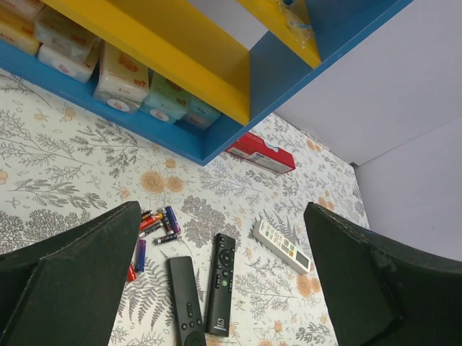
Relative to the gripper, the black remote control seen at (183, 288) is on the left.
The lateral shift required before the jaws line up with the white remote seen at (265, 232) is 3.0 inches to the right.
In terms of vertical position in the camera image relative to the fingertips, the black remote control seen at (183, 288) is further down.
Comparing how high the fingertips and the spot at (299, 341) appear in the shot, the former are higher.
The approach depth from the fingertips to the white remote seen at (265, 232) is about 7.0 inches.
